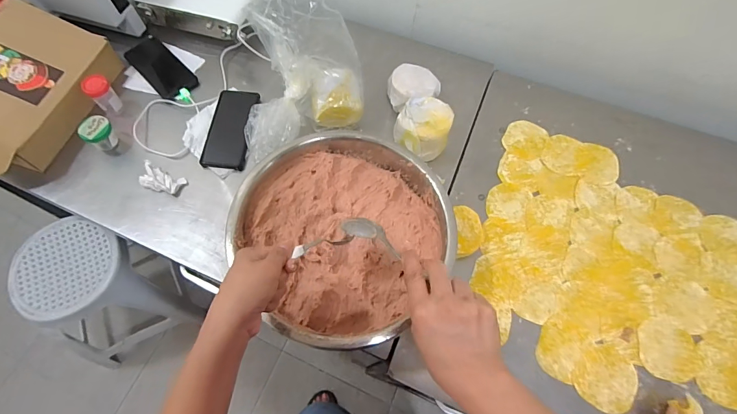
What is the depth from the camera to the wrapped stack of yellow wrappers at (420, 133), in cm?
64.4
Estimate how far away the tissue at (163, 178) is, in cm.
64.2
